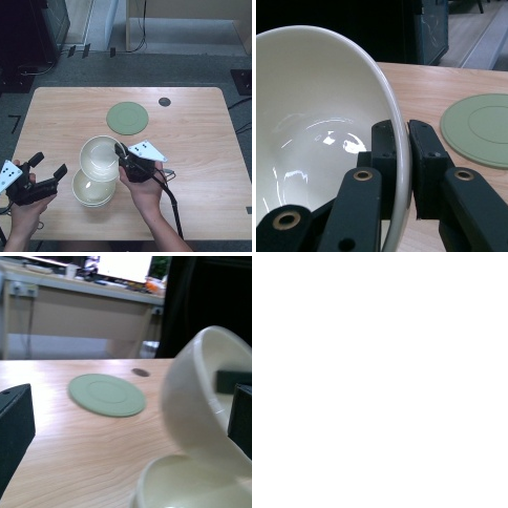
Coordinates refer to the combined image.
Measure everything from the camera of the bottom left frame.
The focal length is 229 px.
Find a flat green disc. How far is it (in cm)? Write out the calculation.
Pixel: (107, 395)
Endpoints: (69, 387), (146, 403)
Size in the image = √((146 − 69)² + (403 − 387)²) = 79 px
Real size ≈ 15.7 cm
Distance = focal length × real size / size in the image = 229 × 15.7 / 79 = 45.5 cm
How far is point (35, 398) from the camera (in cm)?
39.9
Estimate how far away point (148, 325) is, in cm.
203.3
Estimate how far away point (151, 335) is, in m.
2.103
